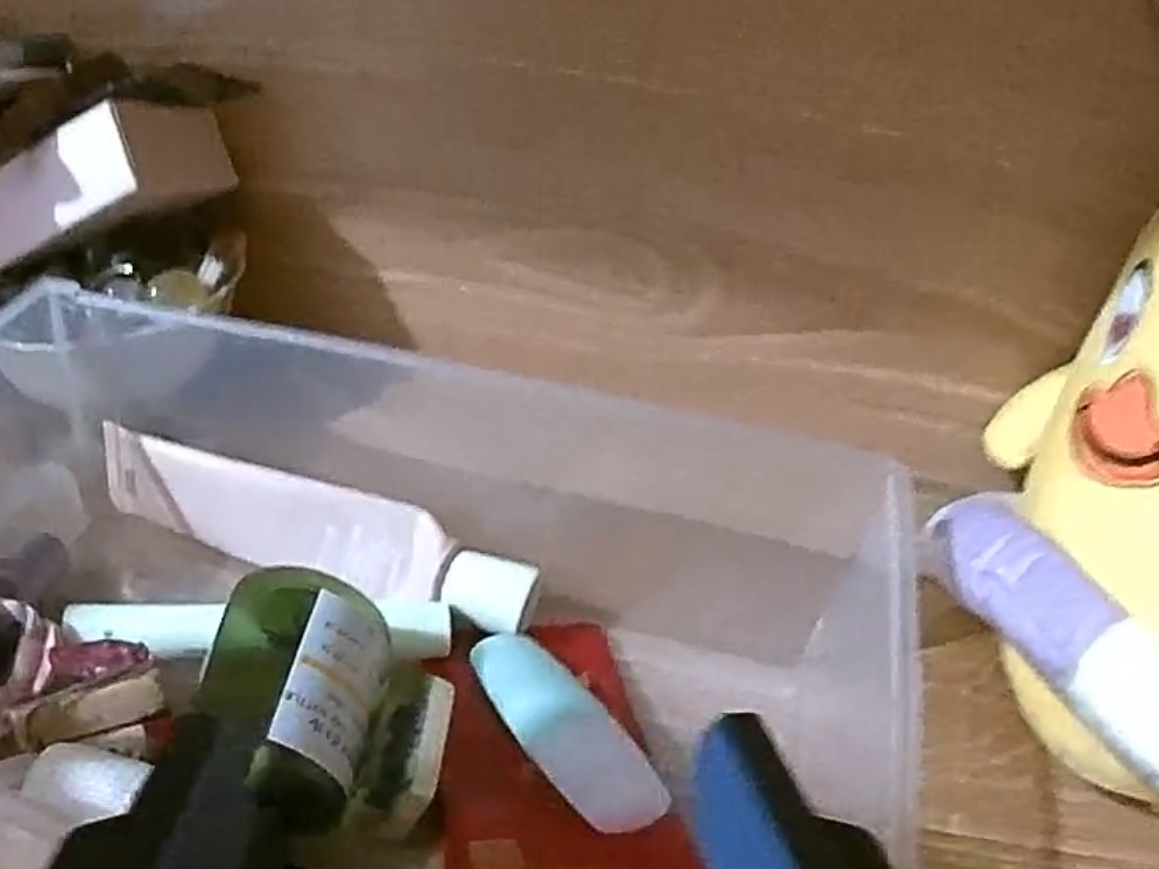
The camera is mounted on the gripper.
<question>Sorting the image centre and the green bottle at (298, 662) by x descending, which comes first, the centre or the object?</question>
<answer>the centre</answer>
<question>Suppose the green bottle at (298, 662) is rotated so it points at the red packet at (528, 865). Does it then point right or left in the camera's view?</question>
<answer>right</answer>
